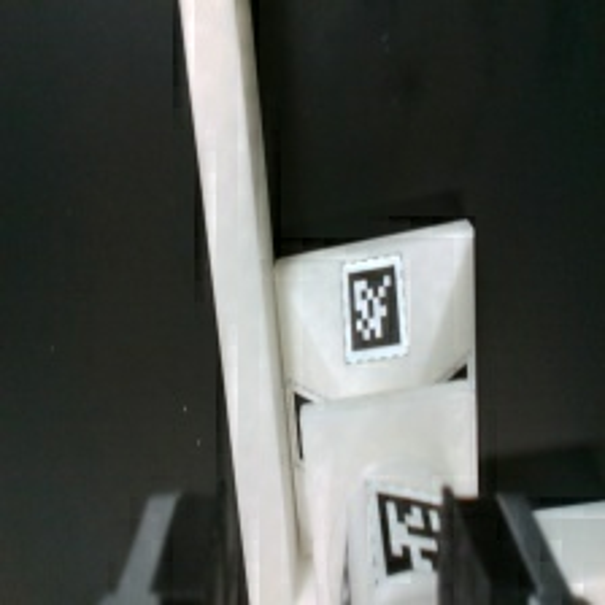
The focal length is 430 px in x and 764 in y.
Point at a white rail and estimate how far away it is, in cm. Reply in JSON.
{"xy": [239, 271], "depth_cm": 17.4}
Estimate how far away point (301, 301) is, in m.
0.189
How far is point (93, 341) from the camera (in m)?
0.218
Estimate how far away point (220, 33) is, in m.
0.160
